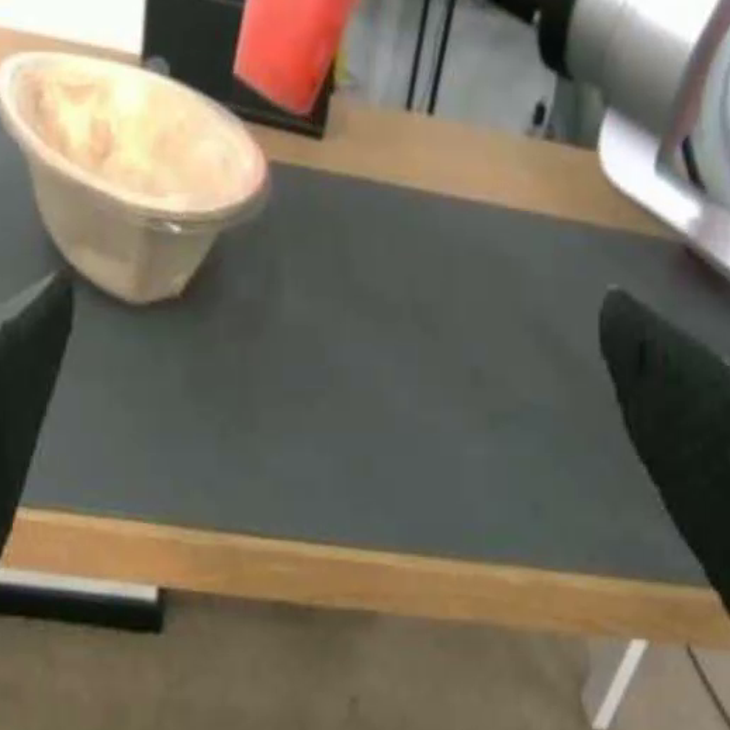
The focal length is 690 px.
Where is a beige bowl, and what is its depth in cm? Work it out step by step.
Pixel: (144, 166)
Edge pixels: (11, 58), (211, 245)
Span in pixels = sqrt((211 - 11)^2 + (245 - 58)^2) = 274 px
True span: about 17.1 cm
Distance from the camera = focal length * true span / span in pixels = 690 * 17.1 / 274 = 43.1 cm
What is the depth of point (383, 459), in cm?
34.4
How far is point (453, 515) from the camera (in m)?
0.325
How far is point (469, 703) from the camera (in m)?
1.253
